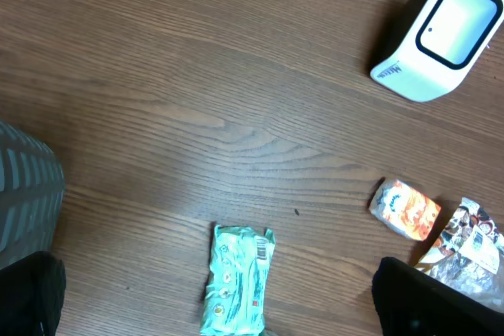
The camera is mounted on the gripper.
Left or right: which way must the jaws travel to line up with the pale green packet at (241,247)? Right.
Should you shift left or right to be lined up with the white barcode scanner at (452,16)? Right.
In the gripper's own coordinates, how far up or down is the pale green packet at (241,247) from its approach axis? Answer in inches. Down 7.2 inches.
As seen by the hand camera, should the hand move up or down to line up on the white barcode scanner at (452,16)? Up.
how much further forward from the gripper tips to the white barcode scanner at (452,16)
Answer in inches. Roughly 12.6 inches.
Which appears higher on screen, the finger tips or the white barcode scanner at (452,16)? The white barcode scanner at (452,16).
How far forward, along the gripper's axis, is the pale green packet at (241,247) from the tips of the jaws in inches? Roughly 8.5 inches.
